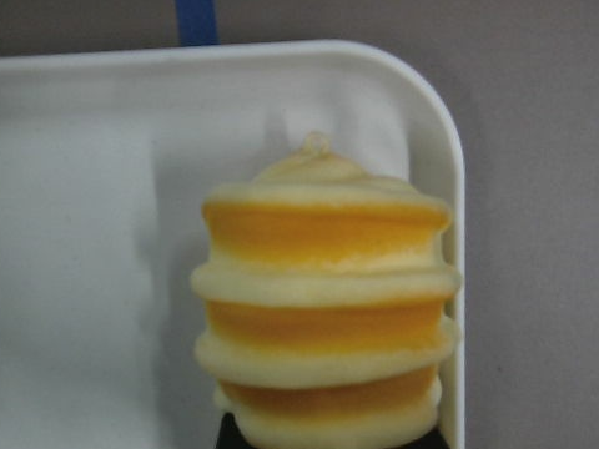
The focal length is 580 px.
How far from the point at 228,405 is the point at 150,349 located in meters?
0.04

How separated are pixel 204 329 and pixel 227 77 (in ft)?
0.23

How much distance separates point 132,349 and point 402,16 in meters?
0.12

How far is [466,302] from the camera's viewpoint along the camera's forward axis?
0.549 ft

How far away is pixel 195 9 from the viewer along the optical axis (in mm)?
149

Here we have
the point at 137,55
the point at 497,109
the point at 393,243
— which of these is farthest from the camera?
the point at 497,109

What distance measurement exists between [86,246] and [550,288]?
0.13 meters

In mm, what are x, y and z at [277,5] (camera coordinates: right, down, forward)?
(-6, -56, 151)

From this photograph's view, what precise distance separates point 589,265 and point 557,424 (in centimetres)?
5.0

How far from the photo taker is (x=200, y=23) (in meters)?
0.15

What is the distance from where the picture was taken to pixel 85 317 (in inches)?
6.21

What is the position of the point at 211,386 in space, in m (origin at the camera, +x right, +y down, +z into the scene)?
(-0.025, 0.046, 0.164)

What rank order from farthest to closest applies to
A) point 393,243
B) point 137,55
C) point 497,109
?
point 497,109 → point 137,55 → point 393,243

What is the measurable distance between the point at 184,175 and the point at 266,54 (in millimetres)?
38

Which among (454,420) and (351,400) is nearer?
(351,400)

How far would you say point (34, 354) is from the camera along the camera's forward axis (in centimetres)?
15.8

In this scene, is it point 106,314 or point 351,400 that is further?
point 106,314

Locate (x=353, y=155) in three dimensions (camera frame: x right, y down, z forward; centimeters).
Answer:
(1.4, -1.9, 15.6)

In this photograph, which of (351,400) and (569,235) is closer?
(351,400)

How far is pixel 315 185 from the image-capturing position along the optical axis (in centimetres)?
11.7

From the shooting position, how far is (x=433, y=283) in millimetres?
122

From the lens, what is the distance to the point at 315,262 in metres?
0.12

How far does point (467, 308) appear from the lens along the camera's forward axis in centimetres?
16.8
